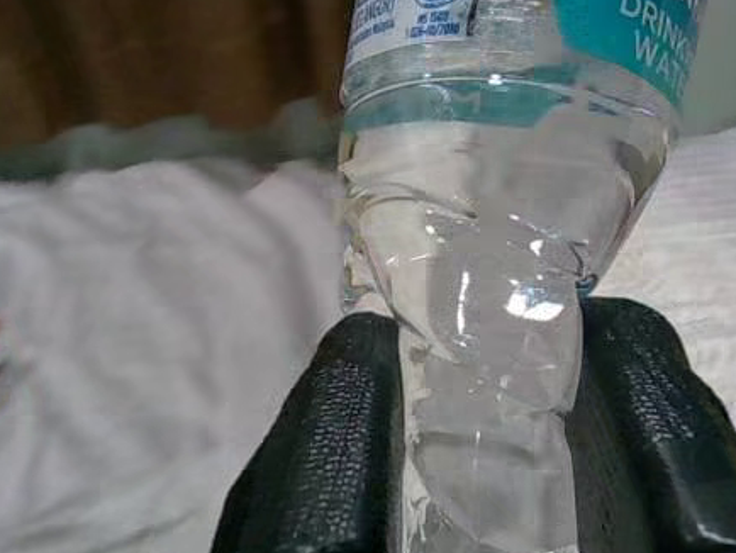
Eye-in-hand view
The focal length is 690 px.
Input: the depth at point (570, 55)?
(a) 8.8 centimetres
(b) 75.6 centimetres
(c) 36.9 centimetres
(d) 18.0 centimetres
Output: a
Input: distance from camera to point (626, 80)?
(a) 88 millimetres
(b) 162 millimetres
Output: a
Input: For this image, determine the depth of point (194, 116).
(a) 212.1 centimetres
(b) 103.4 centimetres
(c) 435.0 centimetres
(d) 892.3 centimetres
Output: b
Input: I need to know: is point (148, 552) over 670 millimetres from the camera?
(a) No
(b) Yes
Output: a
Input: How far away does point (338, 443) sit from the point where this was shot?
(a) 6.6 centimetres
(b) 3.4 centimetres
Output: a
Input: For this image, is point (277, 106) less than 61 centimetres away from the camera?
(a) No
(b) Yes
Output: a
